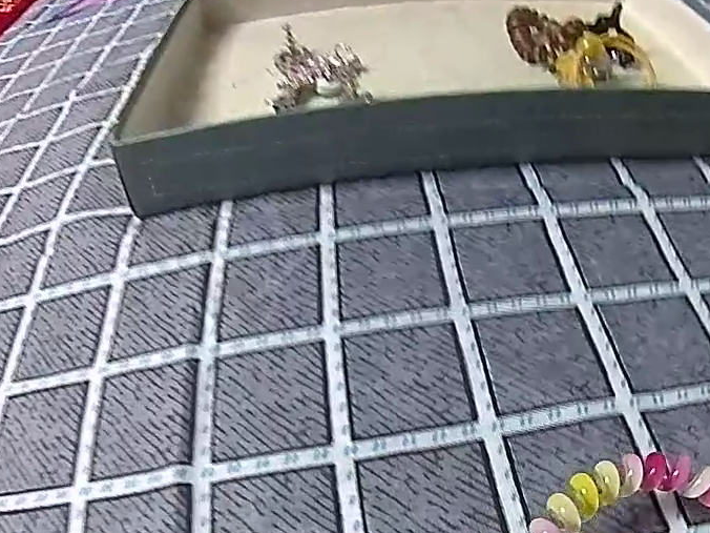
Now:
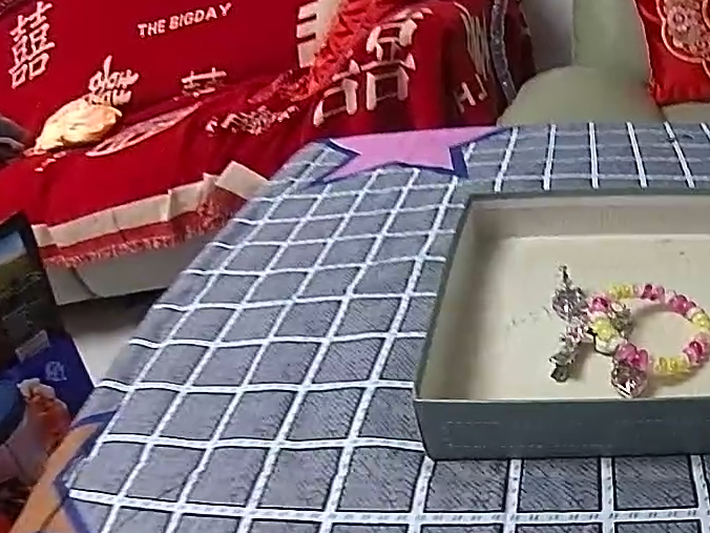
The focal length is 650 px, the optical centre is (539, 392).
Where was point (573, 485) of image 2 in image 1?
[289, 213]
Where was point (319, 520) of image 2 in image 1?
[24, 304]
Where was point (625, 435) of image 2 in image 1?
[344, 151]
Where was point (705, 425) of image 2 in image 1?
[434, 131]
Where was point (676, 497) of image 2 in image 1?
[405, 210]
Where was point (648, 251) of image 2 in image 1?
[386, 17]
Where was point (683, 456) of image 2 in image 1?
[413, 174]
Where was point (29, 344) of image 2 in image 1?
out of view
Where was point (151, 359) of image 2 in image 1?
out of view
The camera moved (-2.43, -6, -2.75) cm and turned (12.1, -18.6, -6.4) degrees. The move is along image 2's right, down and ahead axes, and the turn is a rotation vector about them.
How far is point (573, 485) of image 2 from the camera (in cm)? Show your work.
In image 1: (289, 213)
Lens distortion: too large to triangulate
Depth ≈ 27.1 cm
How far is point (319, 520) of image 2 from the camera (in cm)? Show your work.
In image 1: (24, 304)
Lens distortion: too large to triangulate
Depth ≈ 26.4 cm
